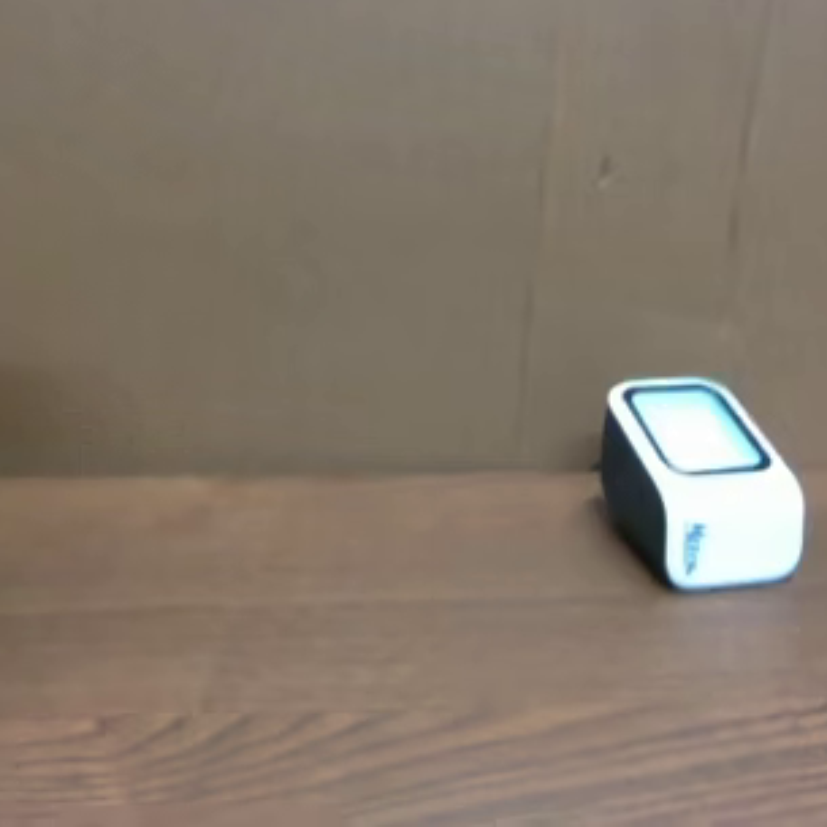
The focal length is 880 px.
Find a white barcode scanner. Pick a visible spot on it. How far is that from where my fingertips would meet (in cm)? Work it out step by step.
Where the fingertips would meet: at (358, 653), depth ≈ 9.5 cm
White barcode scanner: at (703, 497), depth ≈ 50.5 cm
Ahead = object depth − fingertip depth = 50.5 − 9.5 = 41.0 cm
Right of the fingertips ≈ 19.4 cm
Down from the fingertips ≈ 5.6 cm
Total distance = √(ahead² + right² + down²) = √(41.0² + 19.4² + 5.6²) = 45.7 cm
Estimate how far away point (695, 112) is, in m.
0.60
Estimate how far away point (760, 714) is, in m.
0.42
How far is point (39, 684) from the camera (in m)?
0.43
